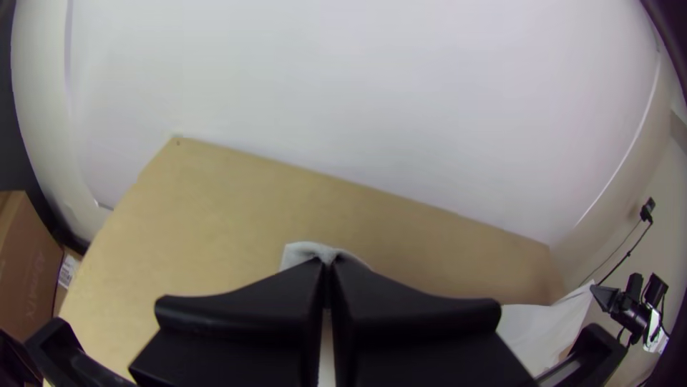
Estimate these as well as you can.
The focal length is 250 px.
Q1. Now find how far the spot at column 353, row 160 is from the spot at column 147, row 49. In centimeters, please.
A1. 46.4

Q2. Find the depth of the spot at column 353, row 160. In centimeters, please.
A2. 48.5

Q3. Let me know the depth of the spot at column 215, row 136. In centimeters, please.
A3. 43.8

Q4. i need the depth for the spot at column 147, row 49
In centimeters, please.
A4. 29.7

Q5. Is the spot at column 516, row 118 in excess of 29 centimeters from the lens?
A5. Yep

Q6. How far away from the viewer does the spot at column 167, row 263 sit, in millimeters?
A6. 256

